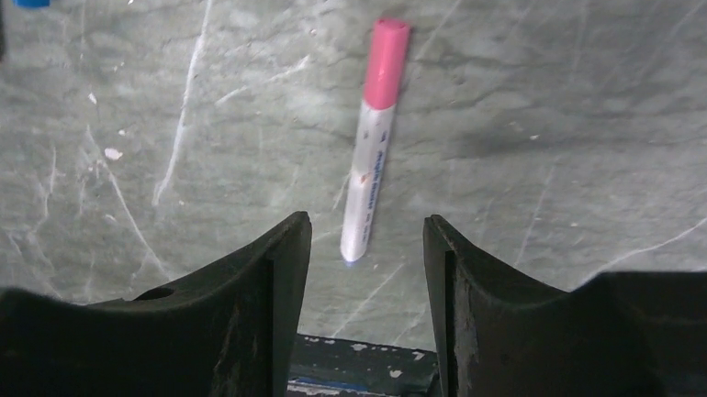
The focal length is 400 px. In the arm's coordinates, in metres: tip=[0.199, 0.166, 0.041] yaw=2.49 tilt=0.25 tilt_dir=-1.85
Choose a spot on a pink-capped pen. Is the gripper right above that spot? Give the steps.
Pink-capped pen: pixel (374, 168)
Going straight down, the gripper lands at: (375, 177)
Gap right in the image ~ -0.001 m
Gap up in the image ~ 0.004 m
Image right, in the arm's axes = (cos(yaw), sin(yaw)) = (cos(2.49), sin(2.49)) = (-0.795, 0.606)
Image up, in the arm's axes = (-sin(yaw), cos(yaw)) = (-0.606, -0.795)
Move = gap right * image right + gap up * image up = -0.001 * (-0.795, 0.606) + 0.004 * (-0.606, -0.795) = (-0.002, -0.004) m
Target = tip + move = (0.199, 0.166) + (-0.002, -0.004) = (0.197, 0.162) m
Length of the move = sqrt((-0.002)**2 + (-0.004)**2) = 0.004 m
Lined up (within 0.02 m)? 0.004 < 0.02, so yes
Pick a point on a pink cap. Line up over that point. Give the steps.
Pink cap: pixel (387, 62)
Going straight down, the gripper lands at: (375, 177)
Gap right in the image ~ 0.006 m
Gap up in the image ~ 0.052 m
Image right, in the arm's axes = (cos(yaw), sin(yaw)) = (cos(2.49), sin(2.49)) = (-0.795, 0.606)
Image up, in the arm's axes = (-sin(yaw), cos(yaw)) = (-0.606, -0.795)
Move = gap right * image right + gap up * image up = 0.006 * (-0.795, 0.606) + 0.052 * (-0.606, -0.795) = (-0.036, -0.038) m
Target = tip + move = (0.199, 0.166) + (-0.036, -0.038) = (0.163, 0.128) m
Length of the move = sqrt((-0.036)**2 + (-0.038)**2) = 0.052 m
Lined up before the move (within 0.02 m)? 0.052 >= 0.02, so no
